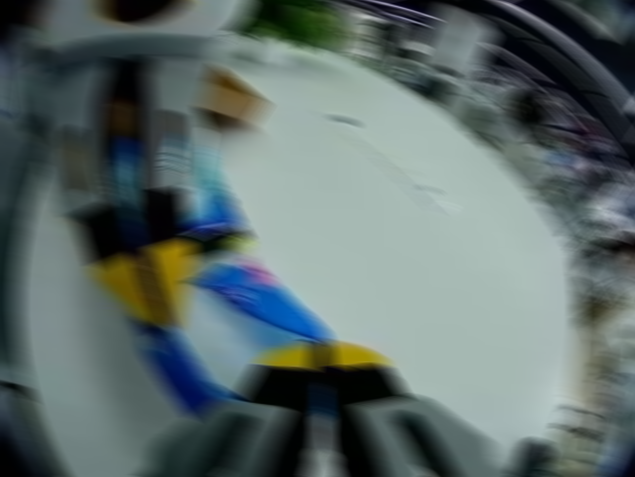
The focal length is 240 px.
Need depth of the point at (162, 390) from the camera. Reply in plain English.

Maybe 122 mm.

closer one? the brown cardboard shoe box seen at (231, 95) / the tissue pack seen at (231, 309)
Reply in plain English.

The tissue pack sits closer.

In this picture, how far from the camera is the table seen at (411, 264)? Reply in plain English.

Close to 245 mm.

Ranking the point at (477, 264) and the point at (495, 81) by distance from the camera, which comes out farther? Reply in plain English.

The point at (495, 81).

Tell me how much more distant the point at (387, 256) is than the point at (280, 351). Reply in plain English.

Around 150 mm deeper.

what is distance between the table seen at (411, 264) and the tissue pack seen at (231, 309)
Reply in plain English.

About 192 mm, straight-line.

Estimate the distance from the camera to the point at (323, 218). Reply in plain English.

Somewhere near 255 mm.

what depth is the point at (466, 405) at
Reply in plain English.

The point at (466, 405) sits about 156 mm away.

